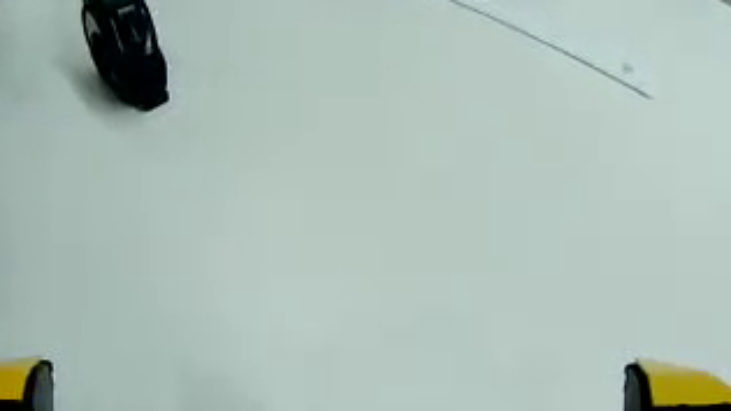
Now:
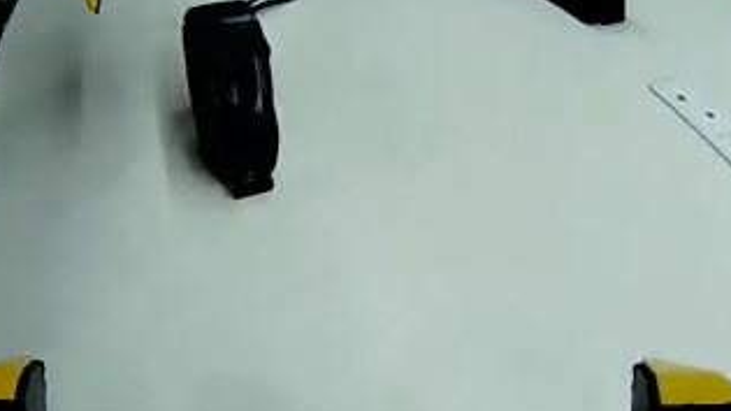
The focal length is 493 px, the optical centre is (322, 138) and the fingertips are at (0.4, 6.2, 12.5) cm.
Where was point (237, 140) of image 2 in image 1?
[137, 77]
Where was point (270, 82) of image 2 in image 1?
[153, 29]
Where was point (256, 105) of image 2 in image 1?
[147, 45]
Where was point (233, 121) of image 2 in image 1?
[133, 61]
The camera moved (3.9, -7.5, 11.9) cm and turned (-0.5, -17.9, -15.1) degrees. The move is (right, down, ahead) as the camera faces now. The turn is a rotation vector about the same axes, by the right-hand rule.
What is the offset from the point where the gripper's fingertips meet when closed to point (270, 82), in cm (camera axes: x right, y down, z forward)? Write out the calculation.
Same point in image 1: (153, 29)
Lens distortion: too large to triangulate
Depth by eye ≈ 26.1 cm
Right of the camera = (x - centre x) · depth / focal length = (270 - 322) · 26.1 / 493 = -2.8 cm
Down from the camera = (y - centre y) · depth / focal length = (82 - 138) · 26.1 / 493 = -3.0 cm
From the fingertips = (right, down, depth) - fingertips = (-2.8, -3.0, 26.1) - (0.4, 6.2, 12.5) = (-3.2, -9.2, 13.6) cm
Is that point where the fingertips would close? no
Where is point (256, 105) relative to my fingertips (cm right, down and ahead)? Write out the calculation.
Same point in image 1: (147, 45)
Lens distortion: too large to triangulate
Depth by eye ≈ 26.0 cm
Right of the camera = (x - centre x) · depth / focal length = (256 - 322) · 26.0 / 493 = -3.5 cm
Down from the camera = (y - centre y) · depth / focal length = (105 - 138) · 26.0 / 493 = -1.7 cm
From the fingertips = (right, down, depth) - fingertips = (-3.5, -1.7, 26.0) - (0.4, 6.2, 12.5) = (-3.9, -7.9, 13.5) cm
Is that point where the fingertips would close? no
